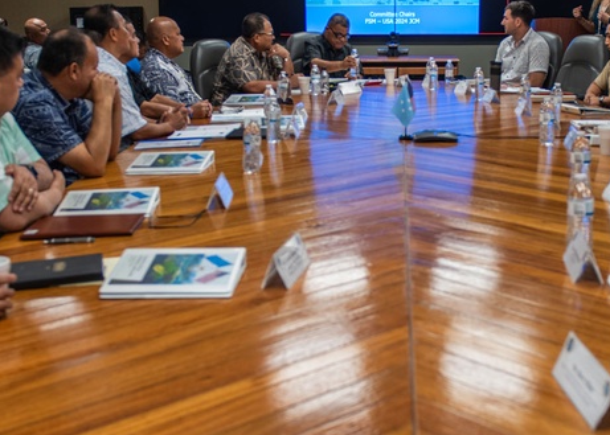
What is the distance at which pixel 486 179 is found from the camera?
3.18 metres

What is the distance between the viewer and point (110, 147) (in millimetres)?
3637

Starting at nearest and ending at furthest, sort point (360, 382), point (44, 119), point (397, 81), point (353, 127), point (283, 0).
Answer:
1. point (360, 382)
2. point (44, 119)
3. point (353, 127)
4. point (397, 81)
5. point (283, 0)

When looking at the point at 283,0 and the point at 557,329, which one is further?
the point at 283,0

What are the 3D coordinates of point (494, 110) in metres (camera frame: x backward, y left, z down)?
(-5.28, -1.10, -0.62)

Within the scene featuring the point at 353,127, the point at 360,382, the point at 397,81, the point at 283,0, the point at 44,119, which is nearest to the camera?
the point at 360,382

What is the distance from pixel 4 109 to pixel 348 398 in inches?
66.6

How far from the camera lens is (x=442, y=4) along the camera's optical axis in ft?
34.8

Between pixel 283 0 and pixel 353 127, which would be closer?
pixel 353 127

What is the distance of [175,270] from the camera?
210 cm

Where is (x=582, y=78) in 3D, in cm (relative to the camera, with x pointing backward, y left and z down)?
(-687, -212, -106)

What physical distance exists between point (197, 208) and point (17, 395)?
4.27 feet

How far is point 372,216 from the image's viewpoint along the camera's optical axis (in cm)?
265

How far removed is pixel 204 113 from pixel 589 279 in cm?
332

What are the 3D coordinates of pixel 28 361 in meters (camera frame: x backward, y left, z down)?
(-1.66, 0.49, 0.26)

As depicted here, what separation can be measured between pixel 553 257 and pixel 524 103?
320 centimetres

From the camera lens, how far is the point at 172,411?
4.70 ft

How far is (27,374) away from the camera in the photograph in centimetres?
160

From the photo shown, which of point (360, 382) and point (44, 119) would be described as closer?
point (360, 382)

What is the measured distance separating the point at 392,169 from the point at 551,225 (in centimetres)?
97

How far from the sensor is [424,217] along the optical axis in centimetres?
264

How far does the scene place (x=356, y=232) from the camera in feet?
8.10

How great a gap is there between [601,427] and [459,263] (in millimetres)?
857
